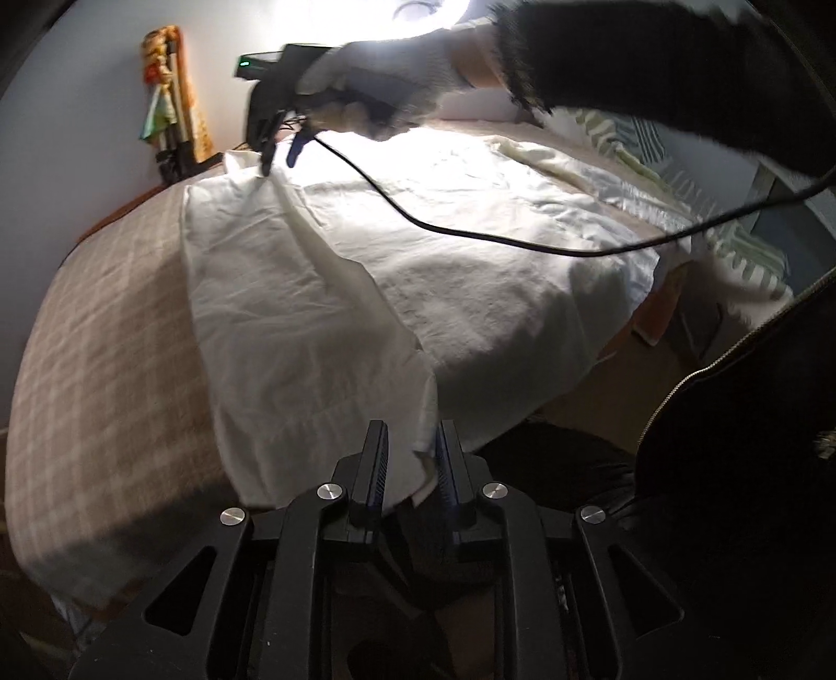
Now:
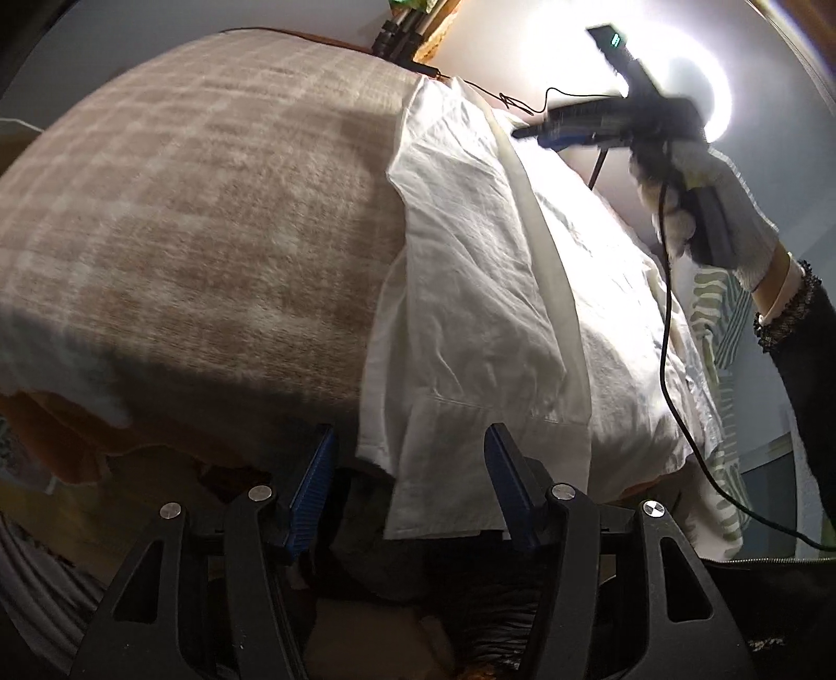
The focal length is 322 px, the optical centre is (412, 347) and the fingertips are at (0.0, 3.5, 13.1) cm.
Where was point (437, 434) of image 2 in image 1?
[277, 461]
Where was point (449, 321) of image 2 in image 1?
[241, 381]
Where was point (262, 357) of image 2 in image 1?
[171, 480]
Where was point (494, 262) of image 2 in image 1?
[278, 299]
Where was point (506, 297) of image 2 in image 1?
[289, 321]
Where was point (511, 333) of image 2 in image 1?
[293, 349]
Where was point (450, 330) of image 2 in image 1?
[245, 386]
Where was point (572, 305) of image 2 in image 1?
[362, 271]
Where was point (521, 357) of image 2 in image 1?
[314, 358]
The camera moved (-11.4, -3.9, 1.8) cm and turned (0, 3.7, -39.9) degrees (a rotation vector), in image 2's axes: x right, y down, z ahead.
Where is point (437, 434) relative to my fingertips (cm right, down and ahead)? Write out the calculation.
Match in image 1: (277, 461)
Lens distortion: too large to triangulate
Depth by eye ≈ 13.2 cm
Right of the camera = (x - centre x) · depth / focal length = (437 - 412) · 13.2 / 322 = 1.0 cm
Down from the camera = (y - centre y) · depth / focal length = (434 - 347) · 13.2 / 322 = 3.6 cm
Offset = (right, down, depth) - fingertips = (1.0, 3.6, 13.2) - (0.0, 3.5, 13.1) = (1.0, 0.1, 0.1) cm
Between the fingers? yes
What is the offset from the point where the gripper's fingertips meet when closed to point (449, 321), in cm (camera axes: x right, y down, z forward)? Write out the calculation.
Match in image 1: (241, 381)
Lens distortion: too large to triangulate
Depth by eye ≈ 15.0 cm
Right of the camera = (x - centre x) · depth / focal length = (449 - 412) · 15.0 / 322 = 1.7 cm
Down from the camera = (y - centre y) · depth / focal length = (321 - 347) · 15.0 / 322 = -1.2 cm
Offset = (right, down, depth) - fingertips = (1.7, -1.2, 15.0) - (0.0, 3.5, 13.1) = (1.7, -4.7, 1.9) cm
Between the fingers? no
